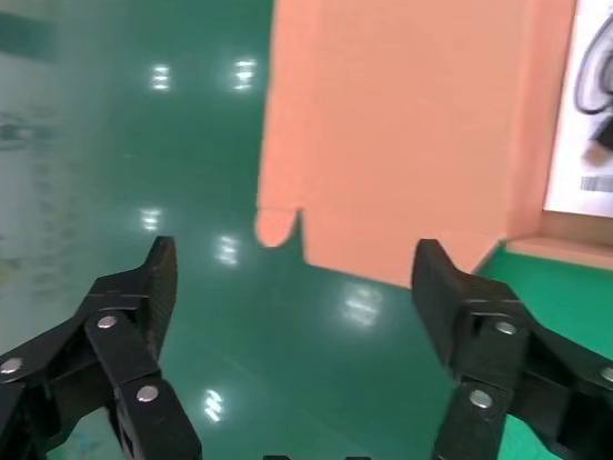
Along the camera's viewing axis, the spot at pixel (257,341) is 55.2 centimeters out.
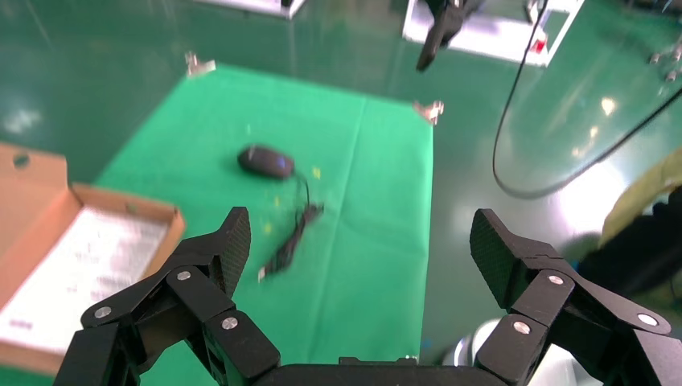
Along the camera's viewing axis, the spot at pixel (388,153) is 73.7 centimeters out.
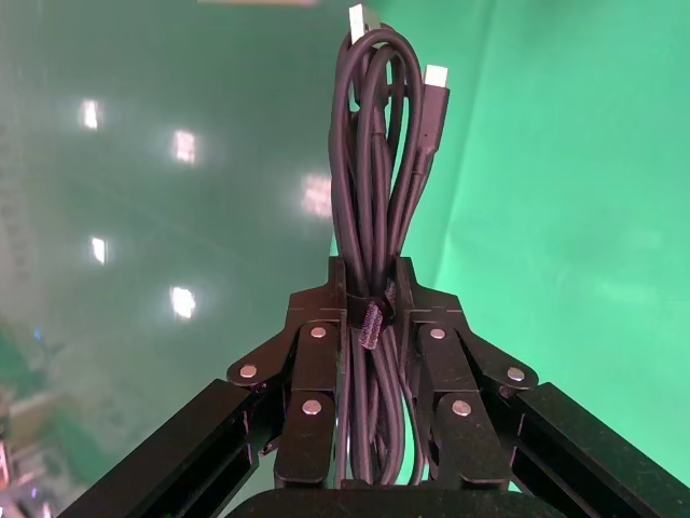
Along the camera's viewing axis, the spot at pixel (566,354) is 35.8 centimeters out.
